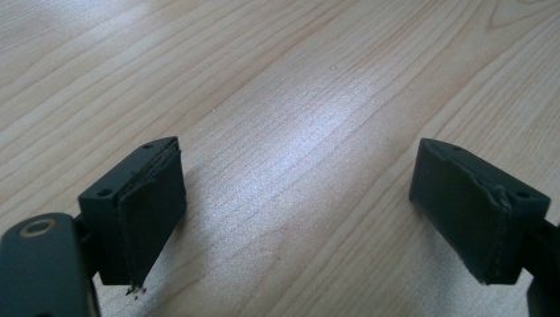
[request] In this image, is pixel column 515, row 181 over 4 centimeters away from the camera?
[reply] yes
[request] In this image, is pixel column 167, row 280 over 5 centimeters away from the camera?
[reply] yes
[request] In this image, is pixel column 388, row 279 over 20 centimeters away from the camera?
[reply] no
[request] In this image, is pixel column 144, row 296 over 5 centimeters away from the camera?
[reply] yes
